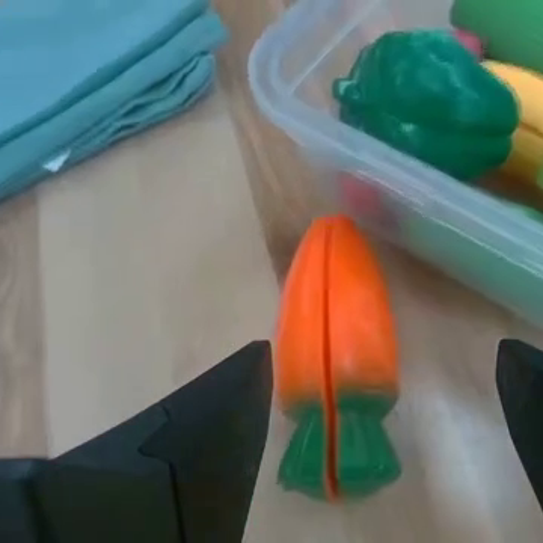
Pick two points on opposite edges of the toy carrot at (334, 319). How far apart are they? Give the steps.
Physical span ≈ 8.8 cm
Endpoints: (333, 216), (338, 498)
Apparent span = sqrt((338 - 333)^2 + (498 - 216)^2) = 282 px
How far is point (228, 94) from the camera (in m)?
0.231
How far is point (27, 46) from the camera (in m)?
0.227
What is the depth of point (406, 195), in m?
0.130
